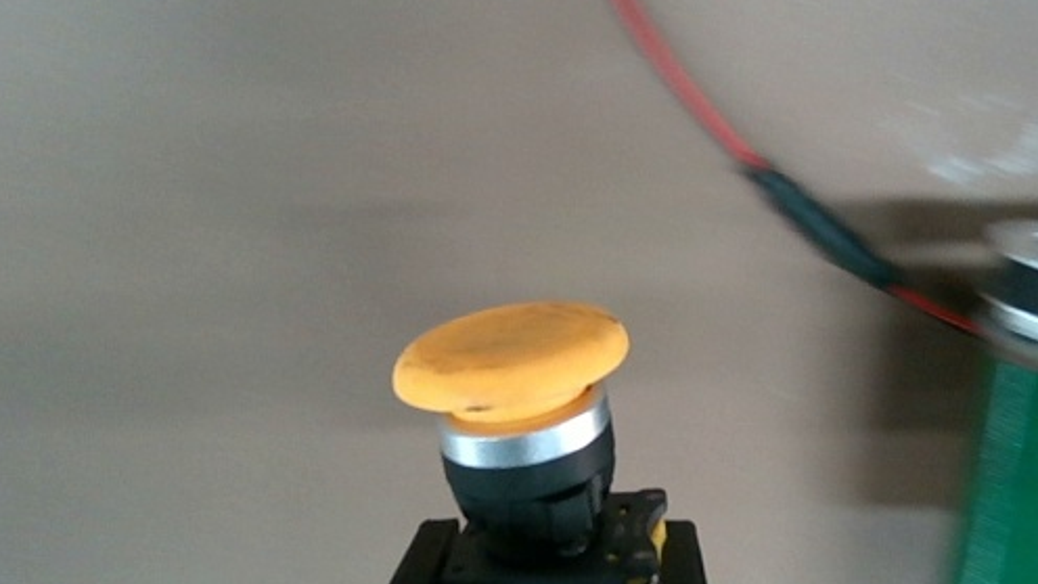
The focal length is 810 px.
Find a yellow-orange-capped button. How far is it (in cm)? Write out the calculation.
Pixel: (499, 369)
Edges: (402, 399), (624, 329)
Apparent size = sqrt((624 - 402)^2 + (399 - 329)^2) = 233 px
Physical size ≈ 3.8 cm
Depth = focal length * physical size / apparent size = 810 * 3.8 / 233 = 13.2 cm
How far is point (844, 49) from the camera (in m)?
0.224
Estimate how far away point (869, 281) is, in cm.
25.0
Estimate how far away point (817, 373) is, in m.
0.267
